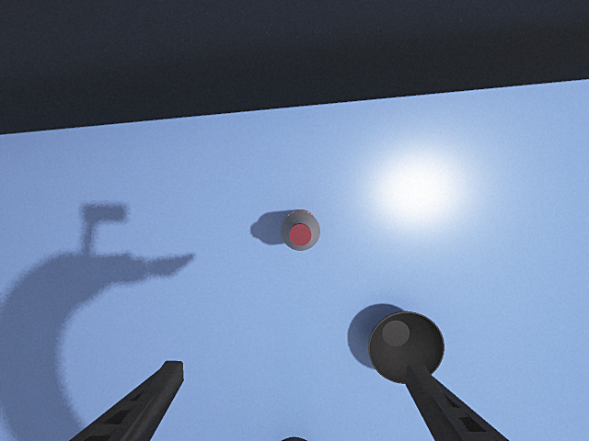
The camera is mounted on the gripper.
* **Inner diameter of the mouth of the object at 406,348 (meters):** 0.124 m
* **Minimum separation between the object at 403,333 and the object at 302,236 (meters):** 0.180 m
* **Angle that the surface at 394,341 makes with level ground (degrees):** 2°
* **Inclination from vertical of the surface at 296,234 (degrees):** 90°
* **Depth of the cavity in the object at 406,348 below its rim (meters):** 0.052 m
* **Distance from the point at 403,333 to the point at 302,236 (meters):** 0.311 m
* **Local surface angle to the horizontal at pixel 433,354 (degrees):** 62°
